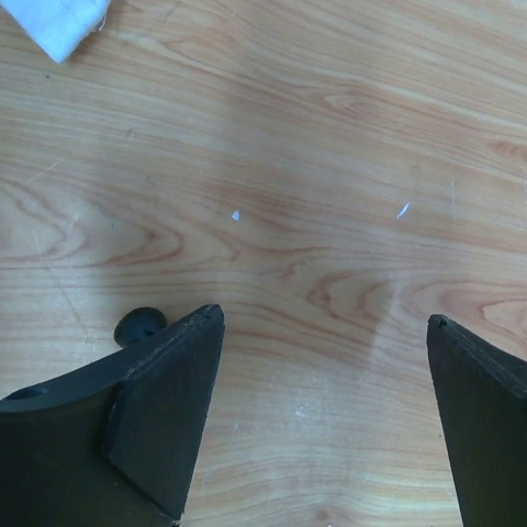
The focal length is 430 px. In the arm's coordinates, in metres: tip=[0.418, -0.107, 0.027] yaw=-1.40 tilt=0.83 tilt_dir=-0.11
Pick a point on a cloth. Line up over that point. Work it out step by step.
Cloth: at (58, 24)
Going straight down, the gripper lands at: (310, 313)
Offset right in the image ≈ -0.078 m
Offset up in the image ≈ 0.087 m
Image right, in the arm's axes = (cos(yaw), sin(yaw)) = (cos(-1.40), sin(-1.40)) = (0.170, -0.985)
Image up, in the arm's axes = (-sin(yaw), cos(yaw)) = (0.985, 0.170)
Move = offset right * image right + offset up * image up = -0.078 * (0.170, -0.985) + 0.087 * (0.985, 0.170) = (0.072, 0.092) m
Goal = tip + move = (0.418, -0.107) + (0.072, 0.092) = (0.490, -0.015) m
Distance to move = sqrt(0.072^2 + 0.092^2) = 0.117 m
Already lined up (within 0.02 m)? 0.117 >= 0.02, so no
